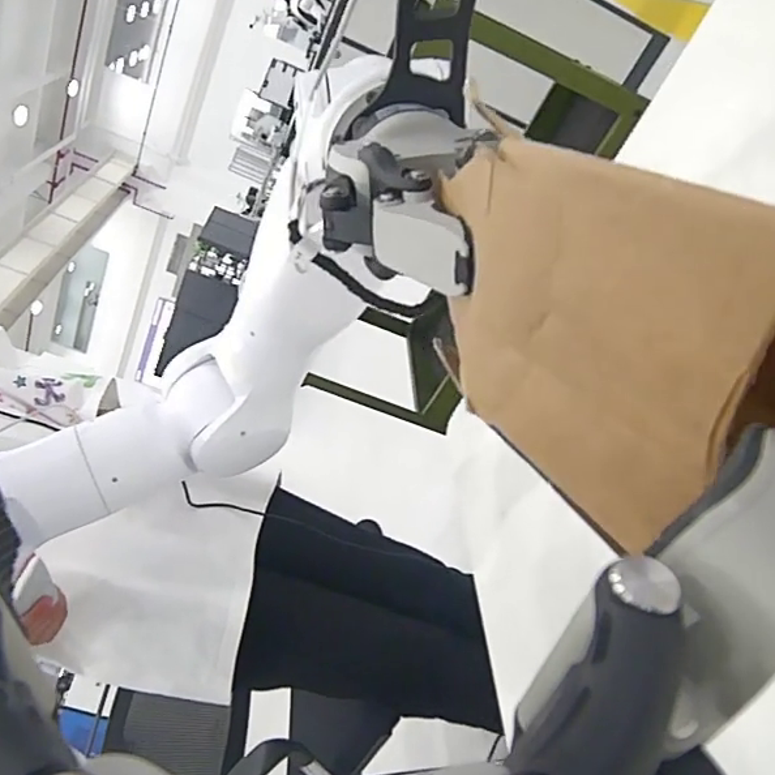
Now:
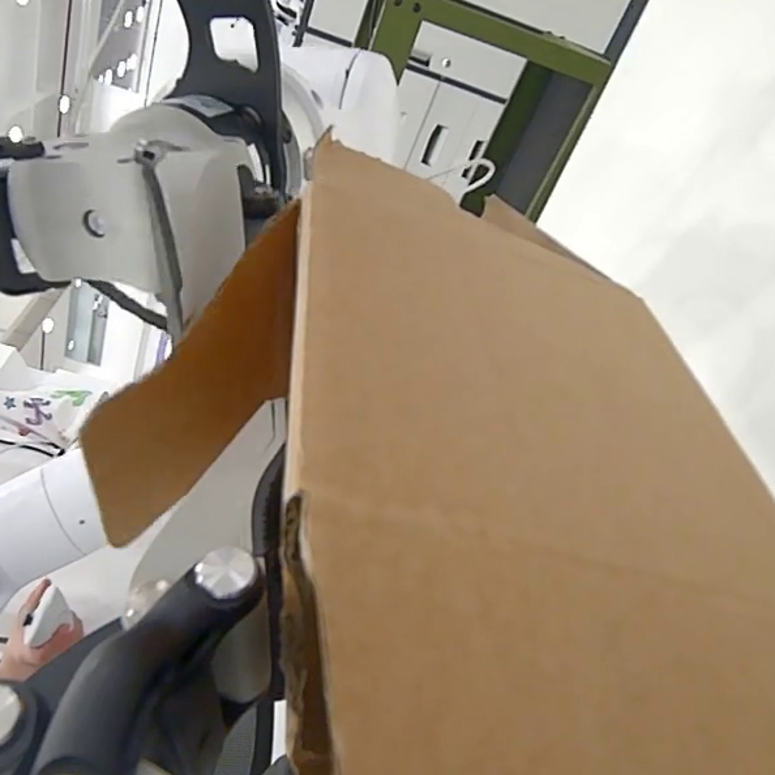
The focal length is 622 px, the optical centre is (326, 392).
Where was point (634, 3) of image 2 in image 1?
[655, 40]
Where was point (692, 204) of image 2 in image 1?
hidden
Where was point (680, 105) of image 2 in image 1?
[714, 135]
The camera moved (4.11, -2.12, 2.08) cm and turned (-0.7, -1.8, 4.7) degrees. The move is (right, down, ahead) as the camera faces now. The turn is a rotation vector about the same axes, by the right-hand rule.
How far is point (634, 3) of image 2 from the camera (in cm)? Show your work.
Same point in image 1: (655, 40)
Lens distortion: too large to triangulate
Depth ≈ 126.2 cm
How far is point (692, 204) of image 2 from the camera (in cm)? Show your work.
Same point in image 1: hidden, so can't triangulate
Depth ≈ 38.1 cm
